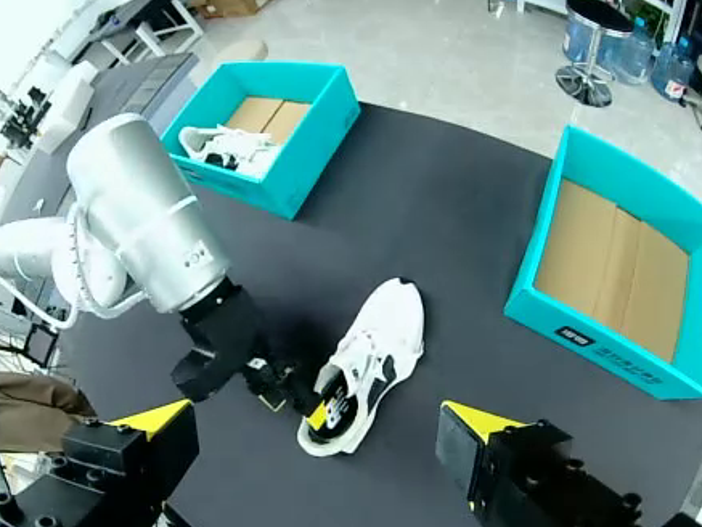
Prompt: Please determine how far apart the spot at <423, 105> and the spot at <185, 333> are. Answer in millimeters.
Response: Approx. 1629 millimetres.

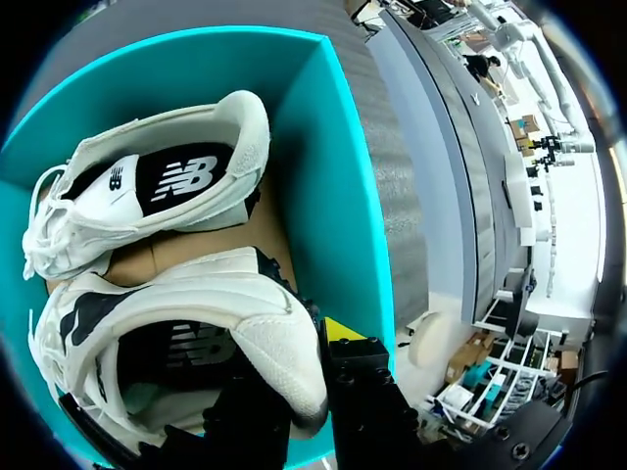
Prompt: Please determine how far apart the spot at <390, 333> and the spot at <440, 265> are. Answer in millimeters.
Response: Approx. 641 millimetres.

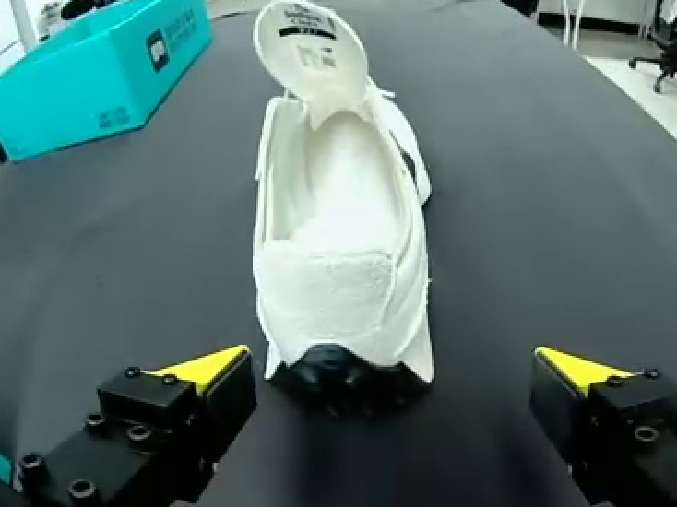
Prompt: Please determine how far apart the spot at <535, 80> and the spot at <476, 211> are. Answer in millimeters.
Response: Approx. 283 millimetres.

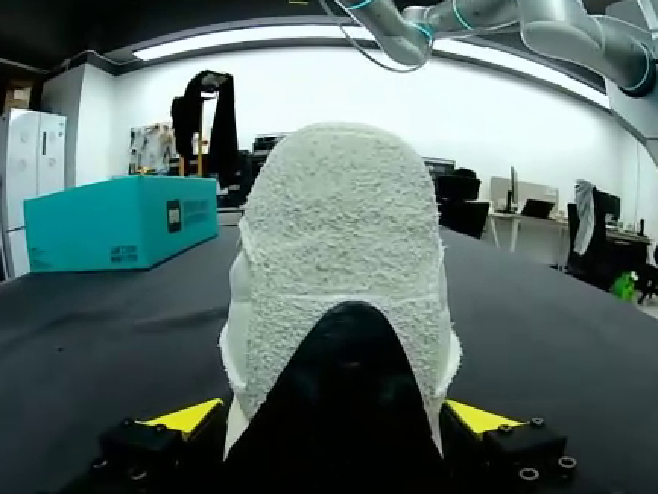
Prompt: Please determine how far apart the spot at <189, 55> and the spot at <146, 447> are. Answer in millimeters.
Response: Approx. 3955 millimetres.

